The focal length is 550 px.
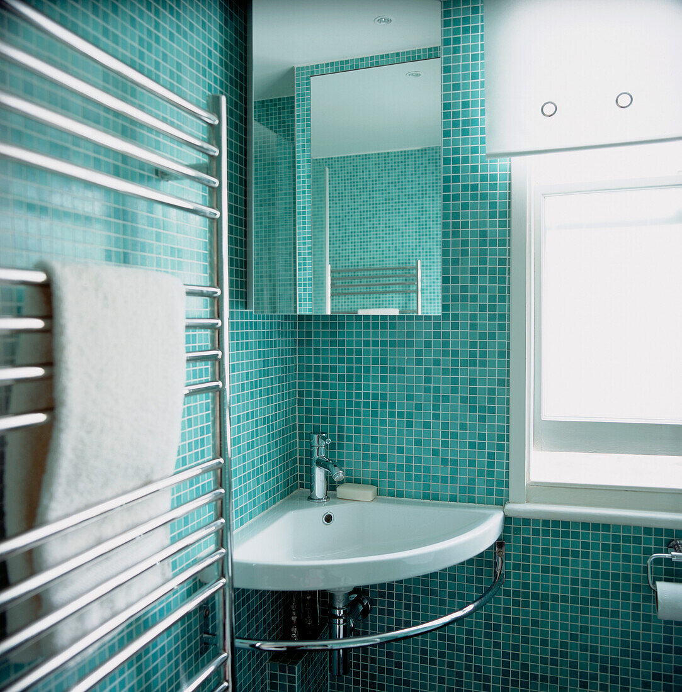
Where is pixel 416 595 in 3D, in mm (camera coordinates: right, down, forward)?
(220, 726, 1600)

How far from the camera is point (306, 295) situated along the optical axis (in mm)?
1496

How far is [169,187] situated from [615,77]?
1080 millimetres

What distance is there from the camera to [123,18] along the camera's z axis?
97 cm

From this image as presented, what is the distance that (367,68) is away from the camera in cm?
146

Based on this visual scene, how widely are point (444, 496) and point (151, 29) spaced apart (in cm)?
134

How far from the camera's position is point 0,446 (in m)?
0.69

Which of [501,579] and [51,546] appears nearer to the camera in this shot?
[51,546]

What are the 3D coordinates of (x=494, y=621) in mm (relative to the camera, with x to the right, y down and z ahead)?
(432, 777, 1547)

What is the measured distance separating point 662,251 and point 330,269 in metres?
0.92

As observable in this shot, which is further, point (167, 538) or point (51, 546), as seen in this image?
point (167, 538)

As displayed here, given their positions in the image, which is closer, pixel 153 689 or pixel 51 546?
pixel 51 546

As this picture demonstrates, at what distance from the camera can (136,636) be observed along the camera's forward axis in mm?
970

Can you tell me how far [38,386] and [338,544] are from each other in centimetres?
103

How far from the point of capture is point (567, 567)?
1.49 metres

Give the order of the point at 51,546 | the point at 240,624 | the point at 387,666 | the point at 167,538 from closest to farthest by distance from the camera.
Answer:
1. the point at 51,546
2. the point at 167,538
3. the point at 240,624
4. the point at 387,666

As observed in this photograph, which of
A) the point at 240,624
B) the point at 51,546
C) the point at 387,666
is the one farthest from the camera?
the point at 387,666

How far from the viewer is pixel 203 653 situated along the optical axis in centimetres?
119

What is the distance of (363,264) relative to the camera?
4.84ft

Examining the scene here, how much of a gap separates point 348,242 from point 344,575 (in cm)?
83

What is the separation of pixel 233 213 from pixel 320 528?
88 centimetres

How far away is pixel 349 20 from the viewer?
54.8 inches

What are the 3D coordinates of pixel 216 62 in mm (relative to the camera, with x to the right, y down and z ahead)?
(-292, -668, 1296)
